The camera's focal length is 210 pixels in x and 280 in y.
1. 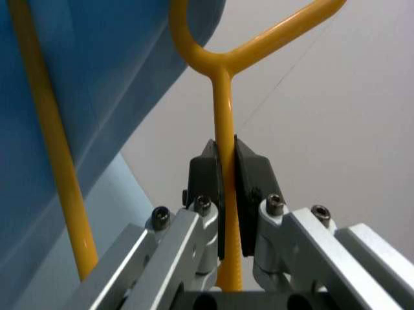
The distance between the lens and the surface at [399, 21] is 28.0 inches.
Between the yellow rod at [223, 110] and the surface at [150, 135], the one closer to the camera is the yellow rod at [223, 110].
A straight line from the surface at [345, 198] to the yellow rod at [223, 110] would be 26.5 inches long.
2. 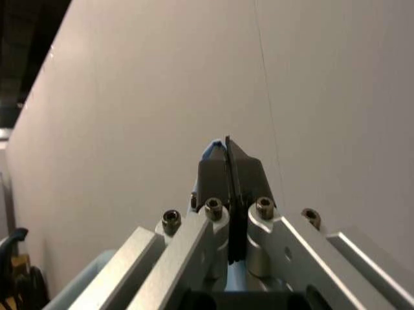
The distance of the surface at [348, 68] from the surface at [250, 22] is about 12.2 inches.
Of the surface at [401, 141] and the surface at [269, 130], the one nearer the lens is the surface at [401, 141].
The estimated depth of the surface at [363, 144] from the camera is 19.1 inches.
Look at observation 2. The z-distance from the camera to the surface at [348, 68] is 19.8 inches.
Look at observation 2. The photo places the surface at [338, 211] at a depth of 20.5 inches.
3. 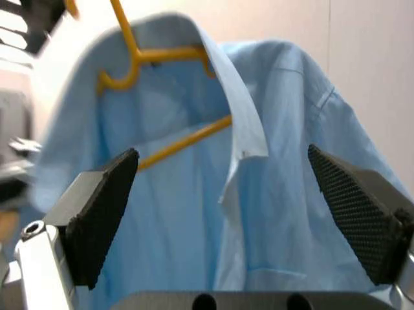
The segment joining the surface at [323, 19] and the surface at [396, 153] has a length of 13.7 inches.
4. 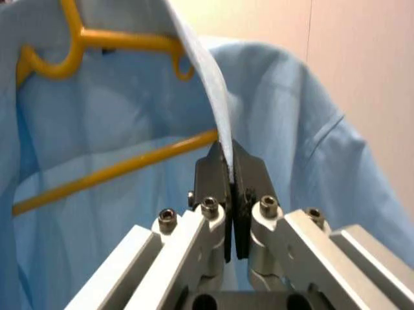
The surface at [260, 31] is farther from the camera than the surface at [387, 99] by 8.4 inches.
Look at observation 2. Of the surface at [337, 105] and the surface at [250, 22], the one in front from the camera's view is the surface at [337, 105].
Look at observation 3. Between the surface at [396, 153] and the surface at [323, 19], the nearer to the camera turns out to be the surface at [396, 153].
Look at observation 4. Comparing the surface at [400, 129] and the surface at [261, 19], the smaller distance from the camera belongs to the surface at [400, 129].
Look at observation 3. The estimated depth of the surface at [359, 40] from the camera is 22.2 inches.
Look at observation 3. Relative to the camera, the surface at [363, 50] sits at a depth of 21.9 inches.
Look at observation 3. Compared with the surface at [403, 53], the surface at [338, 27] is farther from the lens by 3.8 inches.
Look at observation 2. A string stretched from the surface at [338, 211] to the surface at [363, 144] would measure 5.3 inches.
